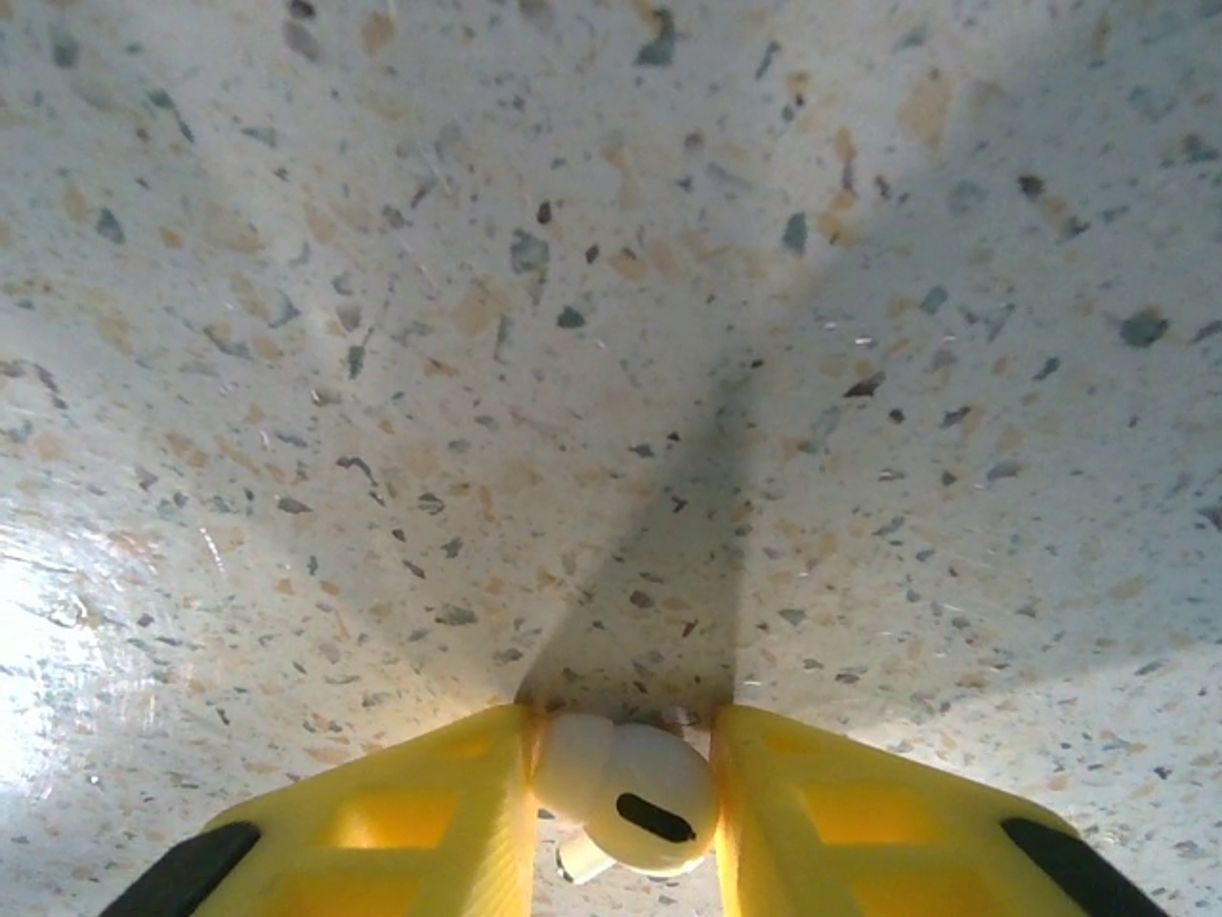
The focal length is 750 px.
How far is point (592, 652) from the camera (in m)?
0.085
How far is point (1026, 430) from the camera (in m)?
0.067
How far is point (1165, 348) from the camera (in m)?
0.062
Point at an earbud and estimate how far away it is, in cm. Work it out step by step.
Position in the image: (638, 791)
Edges: (619, 725), (631, 868)
Size in the image = √((631 − 619)² + (868 − 725)²) = 144 px
True size ≈ 1.6 cm
Depth = focal length × true size / size in the image = 750 × 1.6 / 144 = 8.3 cm
